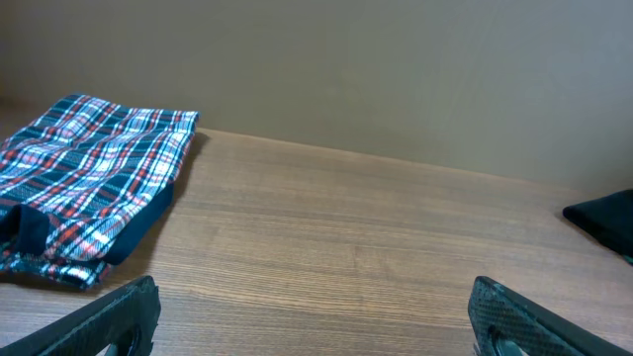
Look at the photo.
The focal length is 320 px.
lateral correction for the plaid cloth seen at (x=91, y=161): Left.
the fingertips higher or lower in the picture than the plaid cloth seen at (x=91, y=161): Lower.
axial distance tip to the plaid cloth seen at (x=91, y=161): 30.0cm.
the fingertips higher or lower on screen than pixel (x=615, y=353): Higher.
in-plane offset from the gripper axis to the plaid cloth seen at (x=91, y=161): Left: 28.6cm, down: 8.6cm.
